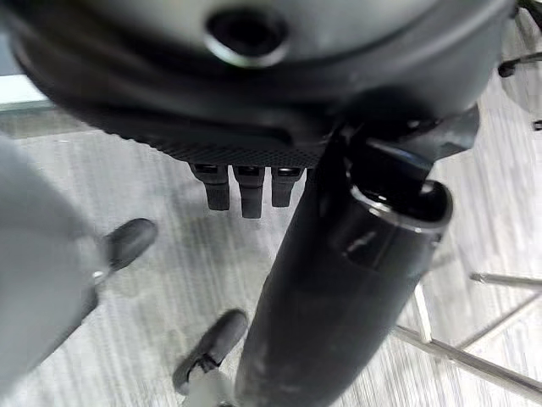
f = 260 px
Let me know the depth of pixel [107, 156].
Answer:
559 millimeters.
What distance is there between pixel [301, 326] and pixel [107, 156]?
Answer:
About 642 millimeters, straight-line.
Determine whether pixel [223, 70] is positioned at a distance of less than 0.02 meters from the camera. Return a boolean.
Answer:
False
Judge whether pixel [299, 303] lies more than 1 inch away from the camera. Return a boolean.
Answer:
True
